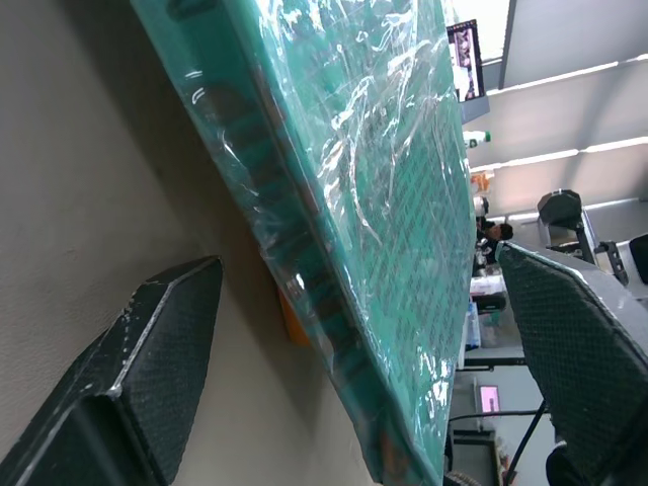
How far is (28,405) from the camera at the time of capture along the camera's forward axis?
0.07m

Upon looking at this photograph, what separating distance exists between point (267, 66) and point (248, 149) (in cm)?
1.5

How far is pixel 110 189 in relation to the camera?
0.296 ft

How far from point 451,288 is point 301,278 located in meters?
0.11

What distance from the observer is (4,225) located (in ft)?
0.23

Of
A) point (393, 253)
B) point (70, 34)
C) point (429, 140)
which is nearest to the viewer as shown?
point (70, 34)

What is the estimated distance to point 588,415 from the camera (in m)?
0.07

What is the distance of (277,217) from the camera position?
8.0 centimetres

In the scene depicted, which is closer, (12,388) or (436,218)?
(12,388)

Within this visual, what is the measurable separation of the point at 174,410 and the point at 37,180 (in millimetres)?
52

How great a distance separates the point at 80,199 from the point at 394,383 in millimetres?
82

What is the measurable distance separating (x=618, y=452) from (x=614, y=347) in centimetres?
1.7

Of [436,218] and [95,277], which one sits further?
[436,218]

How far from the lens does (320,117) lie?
0.268 feet

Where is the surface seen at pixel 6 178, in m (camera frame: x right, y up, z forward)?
(-0.058, 0.012, 0.072)

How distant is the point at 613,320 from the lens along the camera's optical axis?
0.06 meters

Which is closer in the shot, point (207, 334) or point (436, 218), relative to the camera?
point (207, 334)

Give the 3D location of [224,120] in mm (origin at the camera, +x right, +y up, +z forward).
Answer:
(-18, 23, 73)

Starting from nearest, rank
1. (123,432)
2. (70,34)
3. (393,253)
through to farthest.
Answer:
(123,432) → (70,34) → (393,253)

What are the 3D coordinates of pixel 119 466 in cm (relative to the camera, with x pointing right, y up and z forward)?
(-3.1, -3.4, 6.0)

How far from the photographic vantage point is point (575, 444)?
0.07 m

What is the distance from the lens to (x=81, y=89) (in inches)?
3.41

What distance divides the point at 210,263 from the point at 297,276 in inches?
0.75
